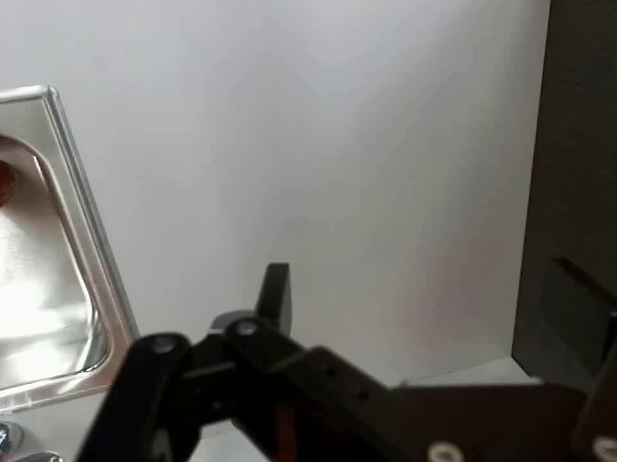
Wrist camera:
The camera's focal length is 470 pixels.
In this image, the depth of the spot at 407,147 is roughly 548 millimetres.
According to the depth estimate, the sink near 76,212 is 498 millimetres from the camera.
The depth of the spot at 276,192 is 538 millimetres.
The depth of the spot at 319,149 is 526 millimetres.
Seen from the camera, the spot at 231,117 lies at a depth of 493 millimetres.
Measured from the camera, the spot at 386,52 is 499 millimetres away.
